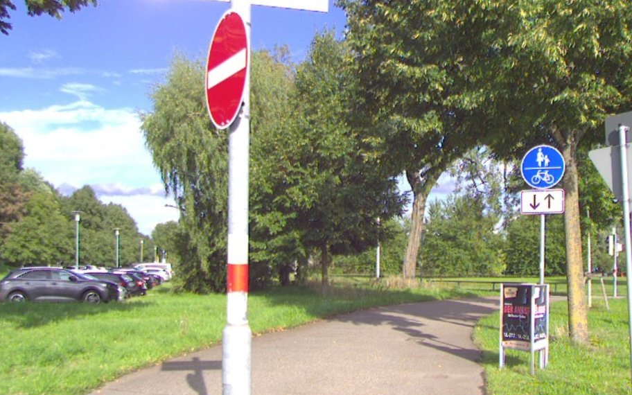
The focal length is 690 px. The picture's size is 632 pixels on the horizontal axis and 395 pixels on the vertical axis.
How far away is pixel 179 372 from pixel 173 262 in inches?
994

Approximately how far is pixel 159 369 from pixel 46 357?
157 cm

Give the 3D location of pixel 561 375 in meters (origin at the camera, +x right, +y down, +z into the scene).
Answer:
(3.18, 2.22, 8.71)

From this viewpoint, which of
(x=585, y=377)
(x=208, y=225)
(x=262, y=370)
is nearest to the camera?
(x=585, y=377)

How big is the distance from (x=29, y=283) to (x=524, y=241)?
59.5m

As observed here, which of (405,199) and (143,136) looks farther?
(143,136)

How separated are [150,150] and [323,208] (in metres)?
11.1

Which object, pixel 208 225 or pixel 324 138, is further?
pixel 208 225

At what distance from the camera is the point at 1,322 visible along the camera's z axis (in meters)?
14.4

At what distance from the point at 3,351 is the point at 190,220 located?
2078 centimetres

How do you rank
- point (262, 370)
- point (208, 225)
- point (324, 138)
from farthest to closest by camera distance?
point (208, 225)
point (324, 138)
point (262, 370)

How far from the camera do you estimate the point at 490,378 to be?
869 centimetres

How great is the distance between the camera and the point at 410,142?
41.8 ft

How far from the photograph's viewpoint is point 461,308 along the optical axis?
71.5ft

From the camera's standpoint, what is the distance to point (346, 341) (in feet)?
41.4

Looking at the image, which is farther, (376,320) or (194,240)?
(194,240)

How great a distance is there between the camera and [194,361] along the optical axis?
990 cm

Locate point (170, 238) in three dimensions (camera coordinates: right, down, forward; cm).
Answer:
(-714, 194, 3371)

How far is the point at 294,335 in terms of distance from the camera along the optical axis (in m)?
13.4

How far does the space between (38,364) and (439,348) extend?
6472mm

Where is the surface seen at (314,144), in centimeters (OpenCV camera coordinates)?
(-2, -175, 2410)

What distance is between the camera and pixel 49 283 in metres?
26.4

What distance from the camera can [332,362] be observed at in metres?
10.1
